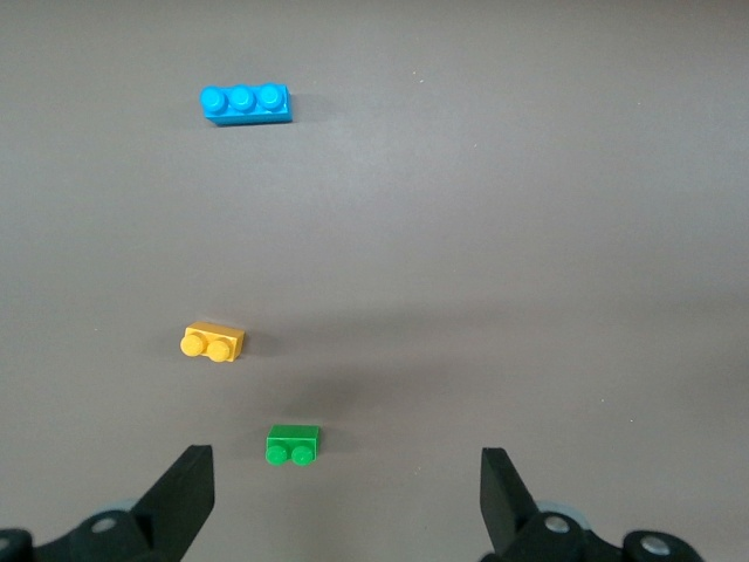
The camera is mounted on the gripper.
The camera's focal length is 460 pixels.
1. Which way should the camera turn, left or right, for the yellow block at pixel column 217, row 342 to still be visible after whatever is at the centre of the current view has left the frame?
left
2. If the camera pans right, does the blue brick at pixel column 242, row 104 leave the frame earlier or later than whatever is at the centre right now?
earlier
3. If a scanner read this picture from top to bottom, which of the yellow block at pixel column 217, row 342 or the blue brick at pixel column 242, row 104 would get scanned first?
the blue brick
